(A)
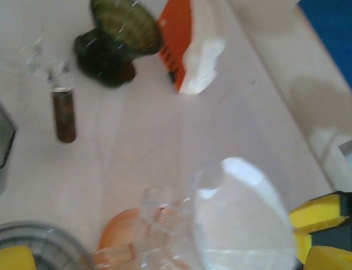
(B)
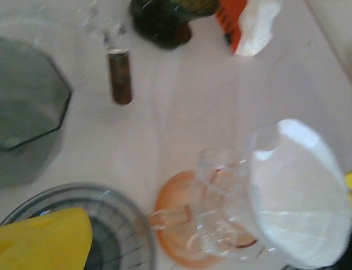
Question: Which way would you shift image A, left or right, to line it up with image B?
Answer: right

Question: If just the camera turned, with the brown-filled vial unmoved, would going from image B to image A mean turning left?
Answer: no

